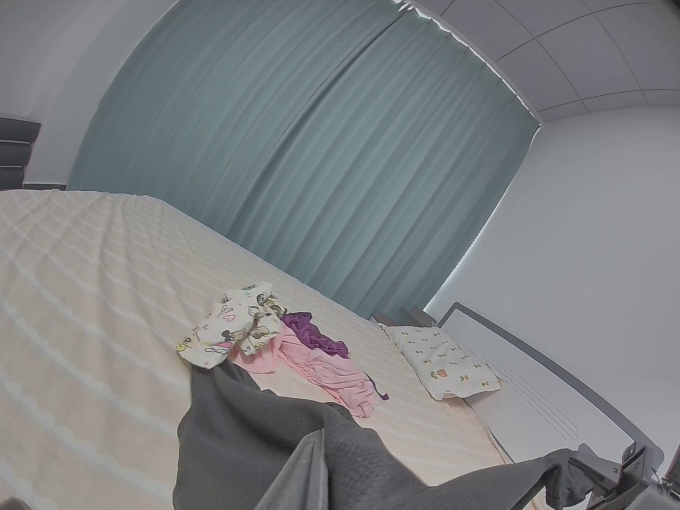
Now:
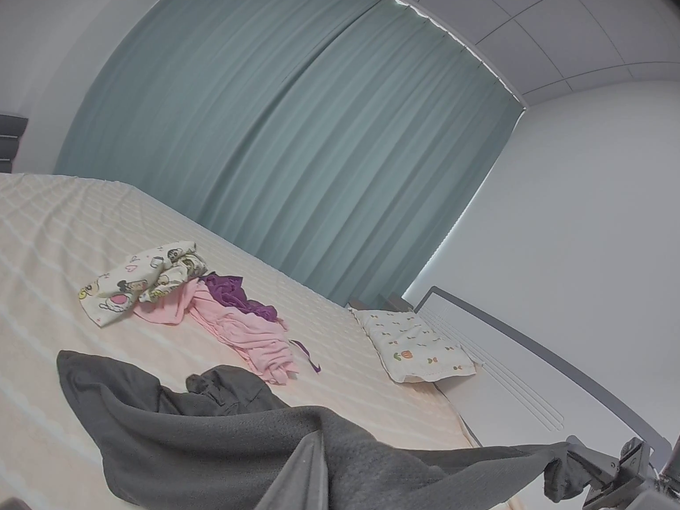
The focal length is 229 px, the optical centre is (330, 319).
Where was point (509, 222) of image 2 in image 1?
[529, 244]
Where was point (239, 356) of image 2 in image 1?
[330, 395]
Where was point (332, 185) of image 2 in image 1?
[361, 203]
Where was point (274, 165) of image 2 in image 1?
[305, 181]
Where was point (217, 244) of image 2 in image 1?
[258, 265]
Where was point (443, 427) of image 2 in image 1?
[476, 437]
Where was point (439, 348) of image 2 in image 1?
[468, 365]
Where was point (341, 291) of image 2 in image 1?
[366, 304]
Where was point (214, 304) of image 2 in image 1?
[302, 347]
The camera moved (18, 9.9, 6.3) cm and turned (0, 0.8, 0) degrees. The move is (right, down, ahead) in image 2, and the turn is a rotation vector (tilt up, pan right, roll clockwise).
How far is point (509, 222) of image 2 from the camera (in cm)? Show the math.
Match in image 1: (529, 244)
Lens distortion: too large to triangulate
Depth by eye: about 108.5 cm
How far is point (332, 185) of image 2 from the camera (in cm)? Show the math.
Match in image 1: (361, 203)
Lens distortion: too large to triangulate
Depth by eye: about 143.3 cm
